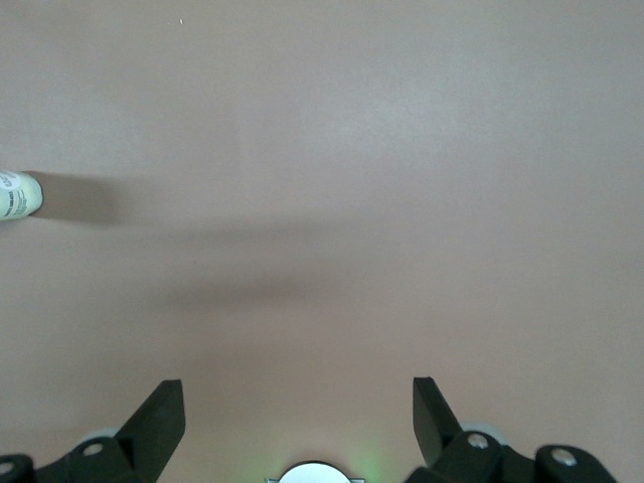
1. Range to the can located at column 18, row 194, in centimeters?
~56.6 cm
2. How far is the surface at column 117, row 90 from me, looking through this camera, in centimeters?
~59.3 cm
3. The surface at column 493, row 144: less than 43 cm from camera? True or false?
false
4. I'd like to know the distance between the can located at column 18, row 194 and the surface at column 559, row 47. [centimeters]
~81.8 cm
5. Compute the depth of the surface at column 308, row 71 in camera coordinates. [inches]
~22.8 in
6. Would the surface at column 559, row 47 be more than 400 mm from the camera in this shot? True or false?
true
